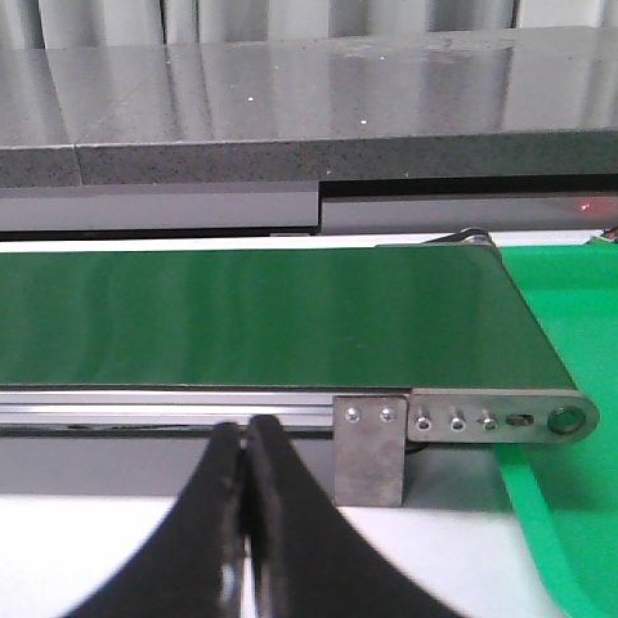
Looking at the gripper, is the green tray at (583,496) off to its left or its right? Confirmed: right.
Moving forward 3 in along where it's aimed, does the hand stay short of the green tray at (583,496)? yes
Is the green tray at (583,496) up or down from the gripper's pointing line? The gripper should go down.
